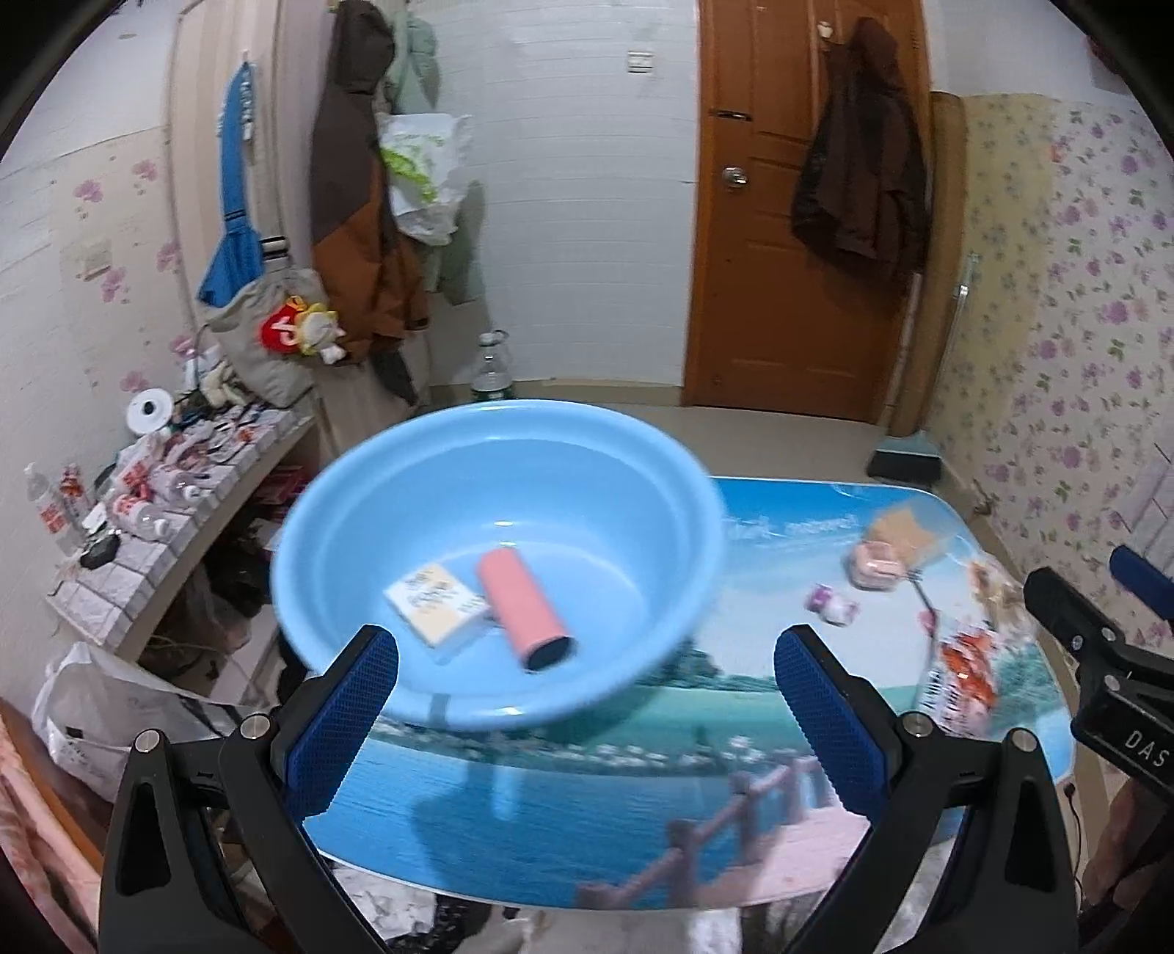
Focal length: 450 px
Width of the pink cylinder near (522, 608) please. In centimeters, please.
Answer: 3.4 centimeters
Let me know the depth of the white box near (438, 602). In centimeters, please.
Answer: 27.5 centimeters
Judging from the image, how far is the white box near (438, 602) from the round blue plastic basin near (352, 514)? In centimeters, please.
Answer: 8.5 centimeters
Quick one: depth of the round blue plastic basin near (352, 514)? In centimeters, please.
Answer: 27.7 centimeters
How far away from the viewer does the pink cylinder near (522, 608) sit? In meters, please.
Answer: 0.268 meters
